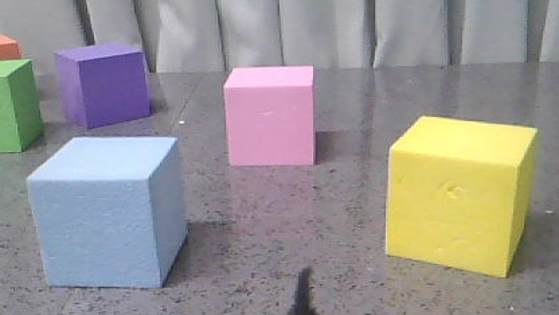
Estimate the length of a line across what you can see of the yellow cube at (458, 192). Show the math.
Physical size ≈ 7.9 cm
Endpoints: (450, 266), (466, 120)
Size in pixels = √((466 - 450)² + (266 - 120)²) = 147 px
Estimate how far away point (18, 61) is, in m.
0.551
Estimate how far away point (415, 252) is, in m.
0.343
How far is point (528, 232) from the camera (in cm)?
37.0
